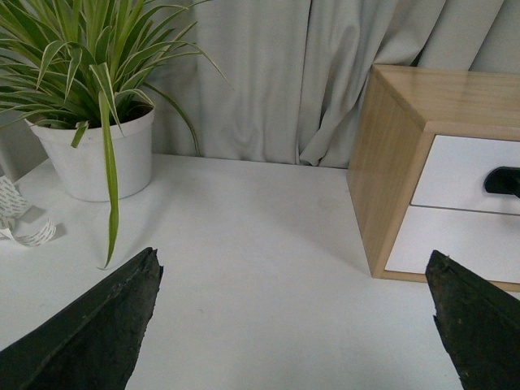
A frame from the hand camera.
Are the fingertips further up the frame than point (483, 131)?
no
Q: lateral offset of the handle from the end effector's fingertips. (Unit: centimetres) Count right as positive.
+22.5
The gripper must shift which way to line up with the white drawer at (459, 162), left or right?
right
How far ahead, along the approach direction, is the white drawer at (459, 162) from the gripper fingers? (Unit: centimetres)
20.7
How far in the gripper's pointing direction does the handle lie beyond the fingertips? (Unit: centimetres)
19.9
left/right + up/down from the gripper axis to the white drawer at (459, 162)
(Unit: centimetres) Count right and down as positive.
+18.3, +5.8
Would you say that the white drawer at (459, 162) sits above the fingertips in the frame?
yes
